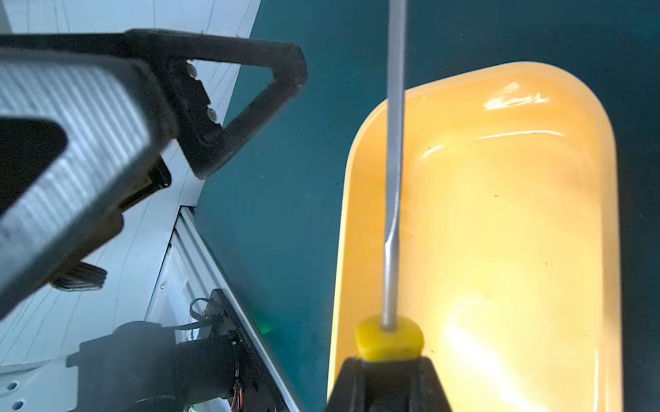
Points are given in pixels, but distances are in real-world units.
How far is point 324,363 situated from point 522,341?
190 mm

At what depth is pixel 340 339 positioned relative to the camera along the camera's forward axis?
244 millimetres

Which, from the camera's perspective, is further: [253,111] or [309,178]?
[309,178]

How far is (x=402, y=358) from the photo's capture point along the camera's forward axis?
7.7 cm

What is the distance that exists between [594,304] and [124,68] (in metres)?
0.228

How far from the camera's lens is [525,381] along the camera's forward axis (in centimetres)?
19.9

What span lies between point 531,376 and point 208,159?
0.213m

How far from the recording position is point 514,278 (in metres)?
0.210

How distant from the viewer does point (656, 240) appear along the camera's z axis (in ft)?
0.531

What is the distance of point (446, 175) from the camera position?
0.254 meters

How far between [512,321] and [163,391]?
1.036 feet

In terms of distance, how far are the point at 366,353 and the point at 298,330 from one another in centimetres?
30.2

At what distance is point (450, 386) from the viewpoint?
233 mm

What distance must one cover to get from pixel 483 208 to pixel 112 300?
0.645m

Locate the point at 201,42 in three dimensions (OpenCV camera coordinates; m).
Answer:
(-0.053, -0.064, 0.148)

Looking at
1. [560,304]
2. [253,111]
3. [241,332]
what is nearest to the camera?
[253,111]

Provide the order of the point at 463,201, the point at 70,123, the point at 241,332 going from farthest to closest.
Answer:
the point at 241,332 → the point at 463,201 → the point at 70,123

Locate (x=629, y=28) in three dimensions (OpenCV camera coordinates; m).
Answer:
(0.180, -0.099, 0.181)

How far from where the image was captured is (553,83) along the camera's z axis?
177mm

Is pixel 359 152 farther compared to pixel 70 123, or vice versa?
pixel 359 152

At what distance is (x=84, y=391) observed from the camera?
32.1 cm

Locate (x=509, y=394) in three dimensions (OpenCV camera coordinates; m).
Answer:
(0.112, 0.110, 0.205)

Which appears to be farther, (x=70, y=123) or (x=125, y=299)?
(x=125, y=299)
